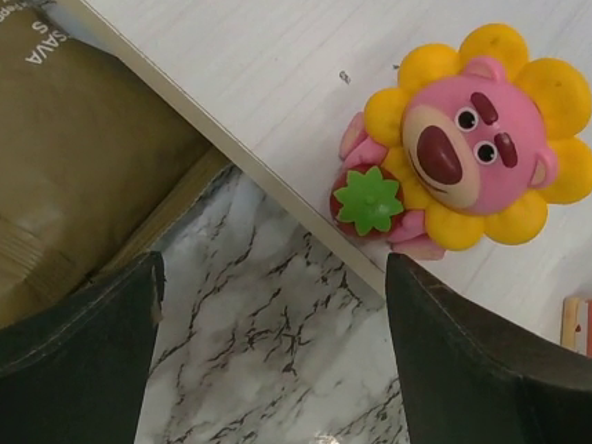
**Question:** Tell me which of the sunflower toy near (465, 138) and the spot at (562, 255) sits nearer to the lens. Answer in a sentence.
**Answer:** Depth-wise, of the sunflower toy near (465, 138) and the spot at (562, 255), the nearer is the sunflower toy near (465, 138).

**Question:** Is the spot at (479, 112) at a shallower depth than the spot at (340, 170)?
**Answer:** Yes

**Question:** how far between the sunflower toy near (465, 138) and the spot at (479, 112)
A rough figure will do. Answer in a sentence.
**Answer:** The actual distance between the sunflower toy near (465, 138) and the spot at (479, 112) is close to 7 mm.

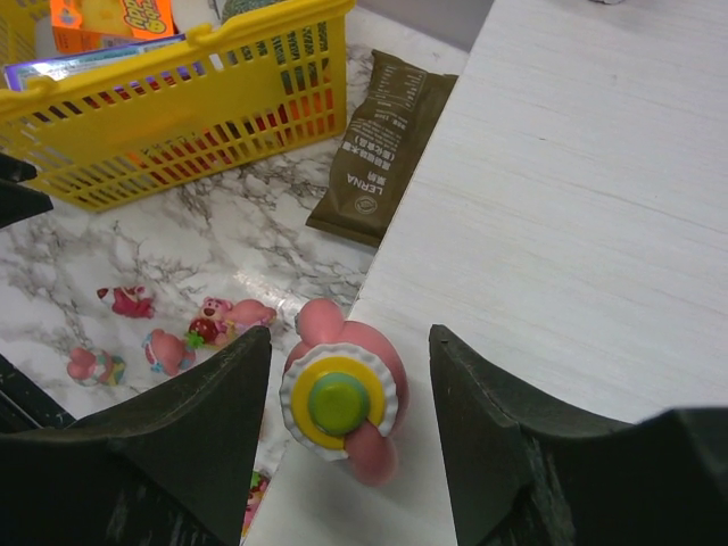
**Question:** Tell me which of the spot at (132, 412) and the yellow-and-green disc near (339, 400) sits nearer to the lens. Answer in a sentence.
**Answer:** Depth-wise, of the spot at (132, 412) and the yellow-and-green disc near (339, 400), the nearer is the spot at (132, 412).

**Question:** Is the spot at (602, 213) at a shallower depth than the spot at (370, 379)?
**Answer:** No

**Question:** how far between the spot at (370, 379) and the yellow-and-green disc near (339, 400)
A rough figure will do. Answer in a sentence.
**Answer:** The actual distance between the spot at (370, 379) and the yellow-and-green disc near (339, 400) is close to 10 mm.

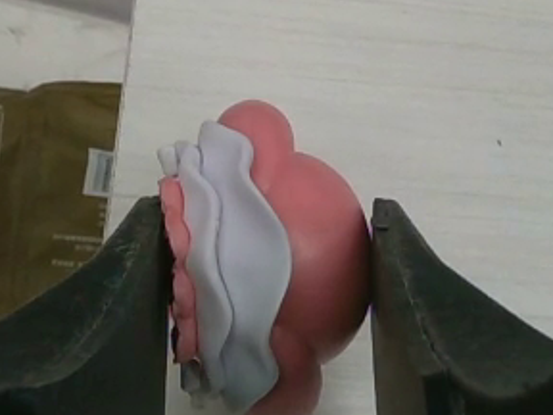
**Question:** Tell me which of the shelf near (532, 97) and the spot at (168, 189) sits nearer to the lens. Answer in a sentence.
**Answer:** Depth-wise, of the shelf near (532, 97) and the spot at (168, 189), the nearer is the spot at (168, 189).

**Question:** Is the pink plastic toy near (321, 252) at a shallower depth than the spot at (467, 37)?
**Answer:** Yes

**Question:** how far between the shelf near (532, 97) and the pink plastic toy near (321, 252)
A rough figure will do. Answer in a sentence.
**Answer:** The actual distance between the shelf near (532, 97) and the pink plastic toy near (321, 252) is close to 110 mm.

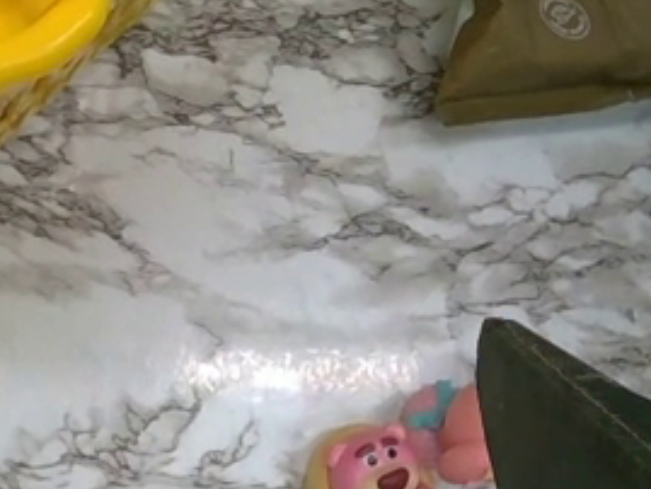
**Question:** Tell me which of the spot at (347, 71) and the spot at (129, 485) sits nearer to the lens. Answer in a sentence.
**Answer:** Depth-wise, of the spot at (347, 71) and the spot at (129, 485), the nearer is the spot at (129, 485).

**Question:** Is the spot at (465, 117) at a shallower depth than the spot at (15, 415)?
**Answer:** No

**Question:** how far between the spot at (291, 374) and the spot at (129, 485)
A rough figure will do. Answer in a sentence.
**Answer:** The actual distance between the spot at (291, 374) and the spot at (129, 485) is close to 82 mm.

